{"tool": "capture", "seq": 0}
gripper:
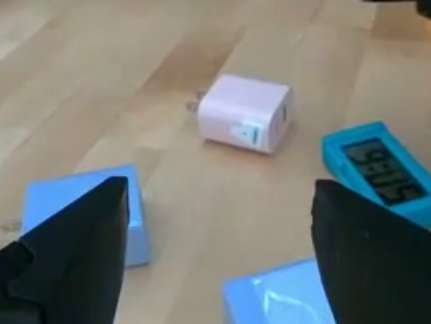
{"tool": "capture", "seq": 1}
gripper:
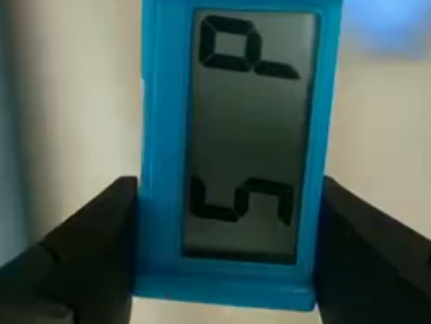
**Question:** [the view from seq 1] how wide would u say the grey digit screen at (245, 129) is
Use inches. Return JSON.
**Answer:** {"result_in": 0.8}

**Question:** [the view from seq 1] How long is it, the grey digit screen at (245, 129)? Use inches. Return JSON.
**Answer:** {"result_in": 1.7}

